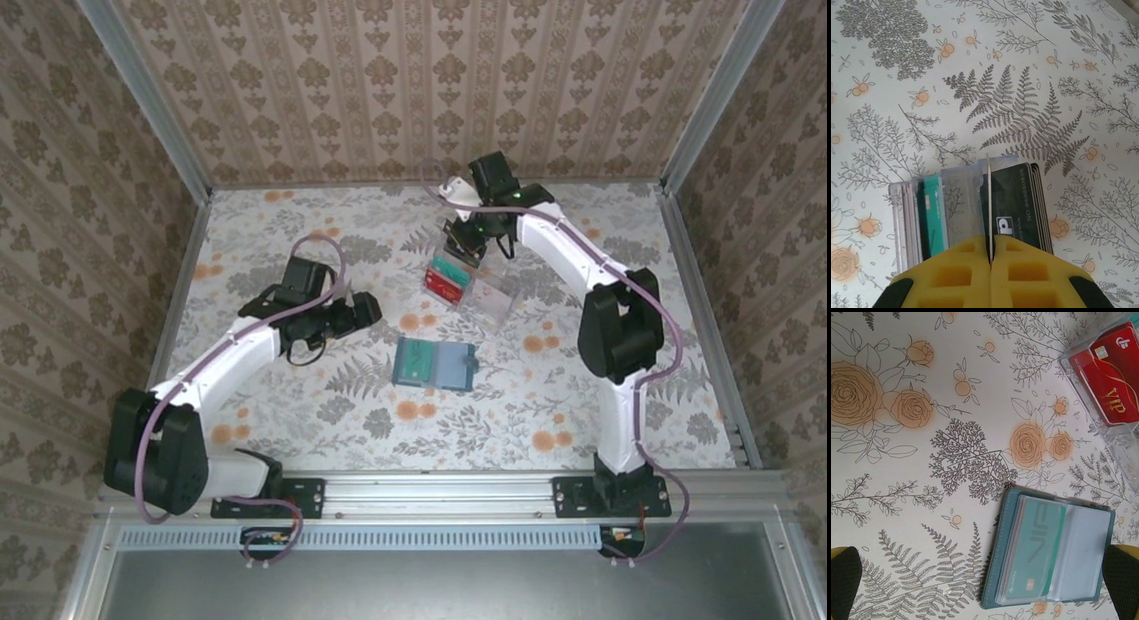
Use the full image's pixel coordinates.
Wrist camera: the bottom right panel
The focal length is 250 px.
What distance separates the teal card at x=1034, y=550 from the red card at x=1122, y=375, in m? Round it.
0.18 meters.
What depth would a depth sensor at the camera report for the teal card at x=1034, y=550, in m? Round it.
0.23 meters.
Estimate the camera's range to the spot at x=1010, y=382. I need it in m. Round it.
0.21 meters.
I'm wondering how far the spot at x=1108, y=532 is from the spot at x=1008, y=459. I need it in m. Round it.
0.16 meters.
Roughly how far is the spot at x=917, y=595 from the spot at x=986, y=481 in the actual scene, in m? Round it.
0.10 meters.
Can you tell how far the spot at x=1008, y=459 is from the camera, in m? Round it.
0.22 meters.
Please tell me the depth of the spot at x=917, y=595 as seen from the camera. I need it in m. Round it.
0.19 meters.
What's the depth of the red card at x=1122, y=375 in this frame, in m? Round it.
0.23 meters.
